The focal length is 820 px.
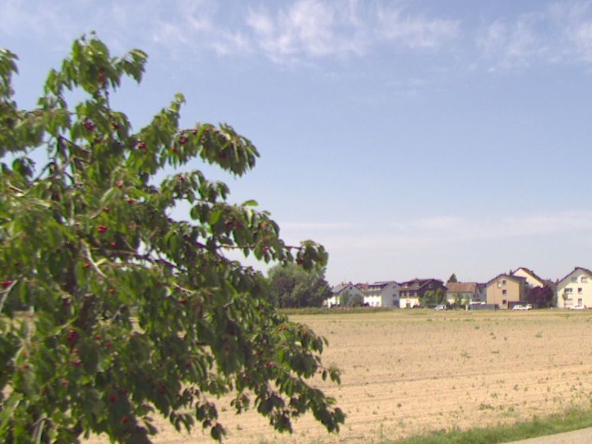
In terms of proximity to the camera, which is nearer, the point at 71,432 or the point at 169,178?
the point at 169,178

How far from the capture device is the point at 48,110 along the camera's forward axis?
4535 millimetres

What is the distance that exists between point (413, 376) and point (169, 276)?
2378 centimetres

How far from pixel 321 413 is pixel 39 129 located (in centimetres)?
1559

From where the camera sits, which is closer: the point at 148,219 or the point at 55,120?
the point at 55,120

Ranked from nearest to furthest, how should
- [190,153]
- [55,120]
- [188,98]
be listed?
1. [55,120]
2. [190,153]
3. [188,98]

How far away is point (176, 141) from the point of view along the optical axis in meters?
5.08

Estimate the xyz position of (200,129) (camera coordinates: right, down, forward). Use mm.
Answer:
(-556, -522, 5008)

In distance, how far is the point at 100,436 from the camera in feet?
53.9

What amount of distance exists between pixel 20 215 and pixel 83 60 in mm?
791

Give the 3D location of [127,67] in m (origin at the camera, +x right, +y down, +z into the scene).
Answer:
(-0.86, -0.77, 4.45)

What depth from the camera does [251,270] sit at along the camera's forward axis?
5.15m

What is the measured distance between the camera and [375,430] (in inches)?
660

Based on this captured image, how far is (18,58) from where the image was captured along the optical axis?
473cm

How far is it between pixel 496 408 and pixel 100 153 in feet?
54.1

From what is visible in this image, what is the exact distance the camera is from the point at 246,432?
16.6m

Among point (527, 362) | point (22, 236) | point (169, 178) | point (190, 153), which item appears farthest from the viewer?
point (527, 362)

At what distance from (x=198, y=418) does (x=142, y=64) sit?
15.1 meters

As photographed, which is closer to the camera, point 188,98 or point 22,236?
point 22,236

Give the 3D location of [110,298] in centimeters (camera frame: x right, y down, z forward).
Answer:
(-97, 39, 443)

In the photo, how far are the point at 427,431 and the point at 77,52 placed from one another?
13.9 meters

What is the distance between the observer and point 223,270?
16.5 feet

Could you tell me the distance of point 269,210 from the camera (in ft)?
18.6
